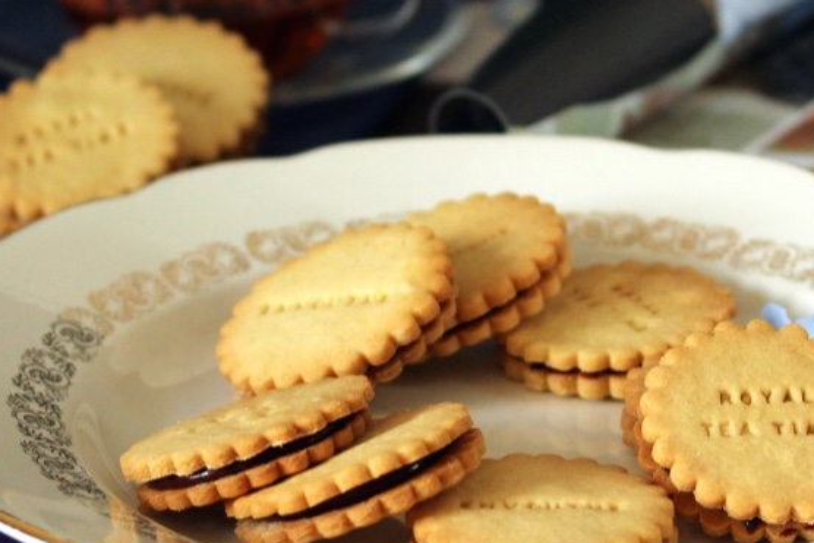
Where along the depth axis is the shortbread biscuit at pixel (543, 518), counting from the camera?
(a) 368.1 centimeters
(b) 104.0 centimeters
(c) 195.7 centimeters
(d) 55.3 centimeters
d
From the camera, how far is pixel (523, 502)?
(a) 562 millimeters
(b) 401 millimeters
a
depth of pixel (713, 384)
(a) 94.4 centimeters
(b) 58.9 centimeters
b
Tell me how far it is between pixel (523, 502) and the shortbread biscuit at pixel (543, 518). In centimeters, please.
1.0 centimeters
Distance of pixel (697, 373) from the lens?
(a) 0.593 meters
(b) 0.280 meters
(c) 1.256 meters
a
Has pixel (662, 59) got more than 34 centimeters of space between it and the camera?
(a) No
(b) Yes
b
